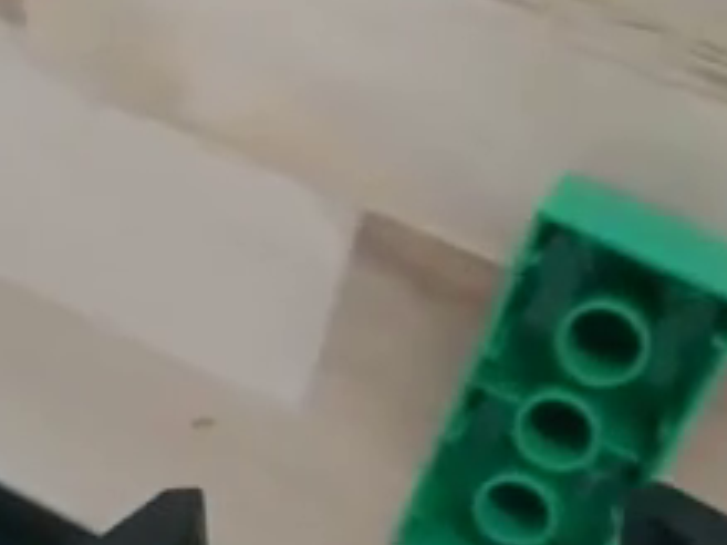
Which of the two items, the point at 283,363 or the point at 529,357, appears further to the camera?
the point at 283,363

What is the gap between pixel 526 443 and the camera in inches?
6.16

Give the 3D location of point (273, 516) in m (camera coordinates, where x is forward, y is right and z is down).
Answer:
(0.210, -0.018, 0.048)

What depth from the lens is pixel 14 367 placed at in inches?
8.67

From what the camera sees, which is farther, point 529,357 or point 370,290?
point 370,290

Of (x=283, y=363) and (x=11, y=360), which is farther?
(x=11, y=360)

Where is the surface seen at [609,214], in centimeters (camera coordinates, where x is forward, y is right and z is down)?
(15.6, 3.5, -0.8)

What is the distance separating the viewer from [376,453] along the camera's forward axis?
197 mm

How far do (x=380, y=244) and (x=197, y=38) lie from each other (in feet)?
0.150

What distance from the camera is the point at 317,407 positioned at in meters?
0.198

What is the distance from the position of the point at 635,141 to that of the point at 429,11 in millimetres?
37

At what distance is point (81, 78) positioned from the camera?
19.2 cm

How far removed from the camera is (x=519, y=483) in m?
0.160

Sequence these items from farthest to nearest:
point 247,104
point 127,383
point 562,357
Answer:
point 127,383 → point 247,104 → point 562,357

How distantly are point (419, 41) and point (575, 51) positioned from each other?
24mm

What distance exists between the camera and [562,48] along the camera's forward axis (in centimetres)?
16.2

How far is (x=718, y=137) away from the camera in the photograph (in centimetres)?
15.9

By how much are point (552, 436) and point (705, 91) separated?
0.177 ft

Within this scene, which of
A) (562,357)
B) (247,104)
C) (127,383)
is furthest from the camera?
(127,383)

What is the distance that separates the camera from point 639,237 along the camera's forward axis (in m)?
0.150

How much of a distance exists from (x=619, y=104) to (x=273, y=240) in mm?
63

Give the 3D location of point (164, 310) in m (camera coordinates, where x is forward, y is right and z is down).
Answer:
(0.202, -0.038, 0.007)
